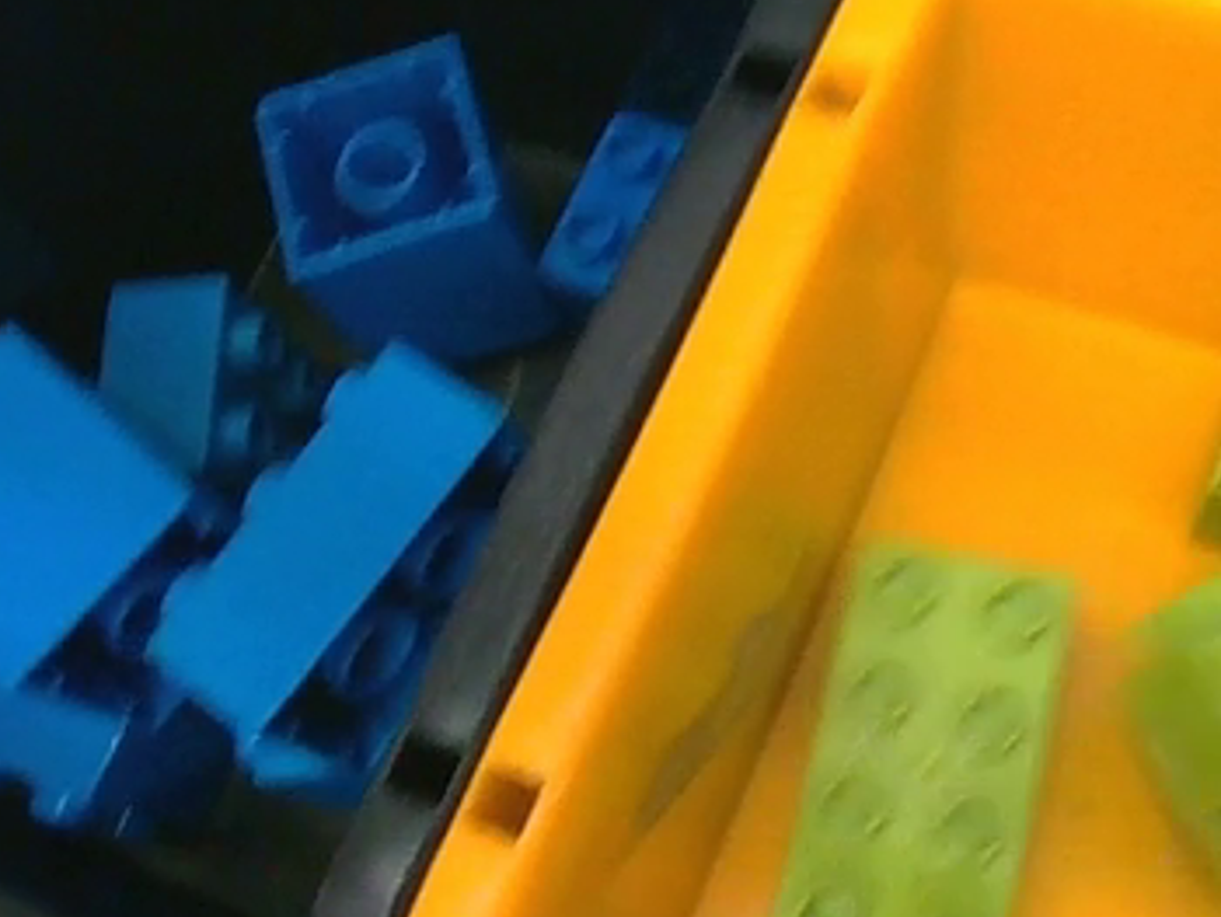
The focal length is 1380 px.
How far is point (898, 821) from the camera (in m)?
0.189
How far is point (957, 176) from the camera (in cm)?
20.0
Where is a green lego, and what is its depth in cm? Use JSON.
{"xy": [940, 699], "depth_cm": 19.2}
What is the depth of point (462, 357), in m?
0.233
